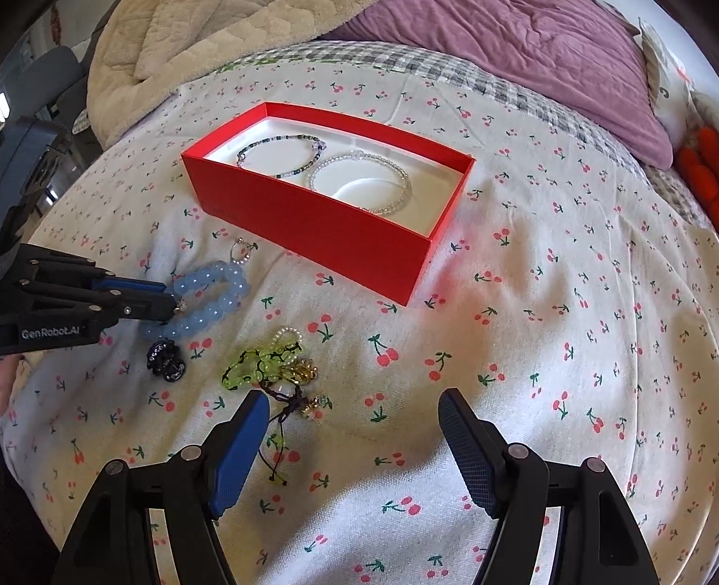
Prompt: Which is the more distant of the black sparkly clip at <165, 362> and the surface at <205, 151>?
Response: the surface at <205, 151>

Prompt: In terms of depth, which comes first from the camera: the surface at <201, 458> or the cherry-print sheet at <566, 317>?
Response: the surface at <201, 458>

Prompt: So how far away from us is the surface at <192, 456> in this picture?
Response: 65 millimetres

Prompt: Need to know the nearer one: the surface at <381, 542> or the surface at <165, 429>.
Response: the surface at <381, 542>

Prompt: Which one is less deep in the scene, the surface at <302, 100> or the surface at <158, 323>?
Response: the surface at <158, 323>

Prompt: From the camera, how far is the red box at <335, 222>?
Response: 142 millimetres

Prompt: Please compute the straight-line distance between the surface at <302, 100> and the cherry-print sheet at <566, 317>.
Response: 359 millimetres

